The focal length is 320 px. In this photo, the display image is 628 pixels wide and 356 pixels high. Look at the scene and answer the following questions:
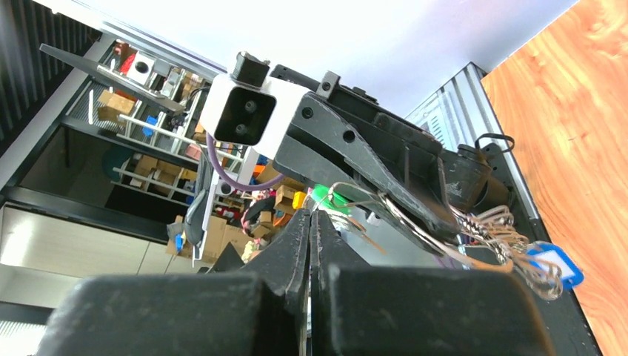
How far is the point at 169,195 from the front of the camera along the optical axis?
13.801 ft

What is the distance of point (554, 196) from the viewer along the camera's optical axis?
42.2 cm

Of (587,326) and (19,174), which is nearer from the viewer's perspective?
(587,326)

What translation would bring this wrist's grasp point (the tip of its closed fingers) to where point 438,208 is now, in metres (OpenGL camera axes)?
(0.072, 0.001, -0.015)

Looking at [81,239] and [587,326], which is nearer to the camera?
[587,326]

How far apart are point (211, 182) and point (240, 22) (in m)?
0.307

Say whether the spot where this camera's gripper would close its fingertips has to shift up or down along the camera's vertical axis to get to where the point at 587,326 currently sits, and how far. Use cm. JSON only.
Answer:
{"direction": "down", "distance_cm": 14.9}

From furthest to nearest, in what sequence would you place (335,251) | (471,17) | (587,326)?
1. (471,17)
2. (587,326)
3. (335,251)

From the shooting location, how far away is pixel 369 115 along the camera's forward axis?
21.8 centimetres

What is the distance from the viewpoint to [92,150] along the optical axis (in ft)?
12.940

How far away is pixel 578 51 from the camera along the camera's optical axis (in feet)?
1.510

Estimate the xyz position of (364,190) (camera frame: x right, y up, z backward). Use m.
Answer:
(0.031, -0.008, -0.182)

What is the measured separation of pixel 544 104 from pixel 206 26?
0.599 metres

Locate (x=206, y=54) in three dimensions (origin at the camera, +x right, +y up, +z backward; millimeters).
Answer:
(-218, 254, -660)

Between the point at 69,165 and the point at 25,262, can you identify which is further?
the point at 69,165

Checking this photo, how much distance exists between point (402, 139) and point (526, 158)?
0.376 meters

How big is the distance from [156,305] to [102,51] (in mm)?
5110

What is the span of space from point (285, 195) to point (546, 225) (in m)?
2.835

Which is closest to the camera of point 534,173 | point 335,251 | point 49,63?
point 335,251

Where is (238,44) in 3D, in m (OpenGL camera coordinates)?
(-0.145, 0.264, -0.637)

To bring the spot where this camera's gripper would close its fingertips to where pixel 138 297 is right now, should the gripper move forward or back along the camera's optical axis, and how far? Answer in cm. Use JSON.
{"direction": "back", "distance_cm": 11.7}

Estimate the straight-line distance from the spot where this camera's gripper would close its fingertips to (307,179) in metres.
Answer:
0.076

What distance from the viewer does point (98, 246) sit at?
3.616m

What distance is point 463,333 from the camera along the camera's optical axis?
1.17 inches

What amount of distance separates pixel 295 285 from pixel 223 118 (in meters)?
0.170

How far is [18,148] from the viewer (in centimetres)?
345.0

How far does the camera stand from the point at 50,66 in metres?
3.682
